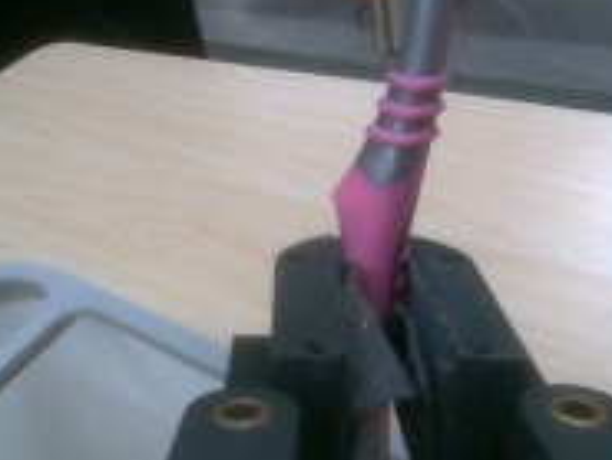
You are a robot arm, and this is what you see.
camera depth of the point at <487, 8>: 1904 mm.
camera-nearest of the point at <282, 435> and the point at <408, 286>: The point at <282, 435>.
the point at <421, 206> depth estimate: 352 mm.
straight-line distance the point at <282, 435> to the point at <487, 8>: 1993 mm.
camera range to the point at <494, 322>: 81 mm.
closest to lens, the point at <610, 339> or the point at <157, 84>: The point at <610, 339>.
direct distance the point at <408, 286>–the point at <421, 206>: 262 mm.
